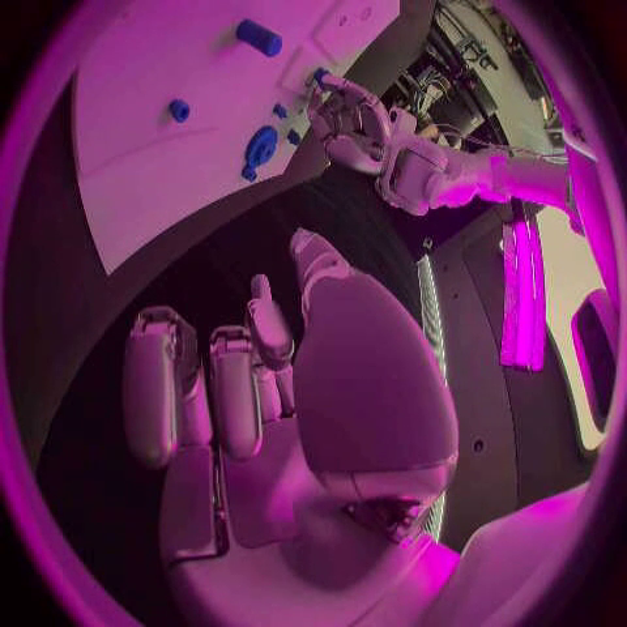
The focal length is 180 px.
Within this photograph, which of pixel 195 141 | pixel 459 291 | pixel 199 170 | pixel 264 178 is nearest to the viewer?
pixel 195 141

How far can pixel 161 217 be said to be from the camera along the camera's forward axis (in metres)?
0.15

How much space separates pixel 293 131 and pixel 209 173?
177mm

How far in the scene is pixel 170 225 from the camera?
174mm

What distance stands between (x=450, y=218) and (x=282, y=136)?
3102 millimetres

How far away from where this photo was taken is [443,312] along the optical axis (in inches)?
67.06

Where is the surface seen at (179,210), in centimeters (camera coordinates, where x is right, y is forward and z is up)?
(-16.5, 17.5, 10.5)

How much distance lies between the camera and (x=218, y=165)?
0.599 feet

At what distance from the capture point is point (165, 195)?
0.449 ft

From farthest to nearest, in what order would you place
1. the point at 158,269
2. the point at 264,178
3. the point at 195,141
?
the point at 264,178 → the point at 158,269 → the point at 195,141

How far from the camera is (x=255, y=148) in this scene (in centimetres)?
20.5

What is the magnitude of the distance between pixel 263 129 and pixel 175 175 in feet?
0.44

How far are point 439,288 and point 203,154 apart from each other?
101.44 inches

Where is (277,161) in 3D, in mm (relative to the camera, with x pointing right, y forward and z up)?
(-65, 312, 255)

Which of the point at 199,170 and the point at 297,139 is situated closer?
the point at 199,170

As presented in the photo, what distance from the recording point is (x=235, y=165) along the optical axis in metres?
0.21

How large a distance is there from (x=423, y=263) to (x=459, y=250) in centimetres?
58.6

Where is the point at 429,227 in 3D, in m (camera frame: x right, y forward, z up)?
(1.863, 2.213, 1.057)

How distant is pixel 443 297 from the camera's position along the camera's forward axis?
5.921 feet

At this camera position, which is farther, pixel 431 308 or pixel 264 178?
pixel 431 308

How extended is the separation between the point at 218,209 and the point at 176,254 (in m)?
0.10

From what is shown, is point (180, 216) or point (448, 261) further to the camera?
point (448, 261)

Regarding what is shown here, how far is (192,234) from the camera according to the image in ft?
0.83
